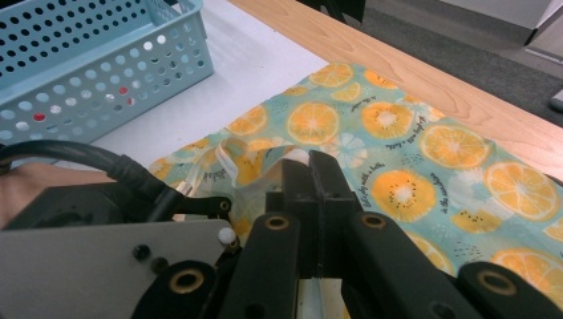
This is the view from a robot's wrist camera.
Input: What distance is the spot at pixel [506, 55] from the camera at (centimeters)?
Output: 121.0
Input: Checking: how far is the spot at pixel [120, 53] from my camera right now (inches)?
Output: 10.7
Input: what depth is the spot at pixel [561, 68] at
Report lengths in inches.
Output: 44.5
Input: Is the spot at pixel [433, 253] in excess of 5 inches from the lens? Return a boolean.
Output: True
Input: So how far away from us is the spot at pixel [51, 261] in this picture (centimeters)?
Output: 7.7
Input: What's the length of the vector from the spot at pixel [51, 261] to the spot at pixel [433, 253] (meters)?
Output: 0.213
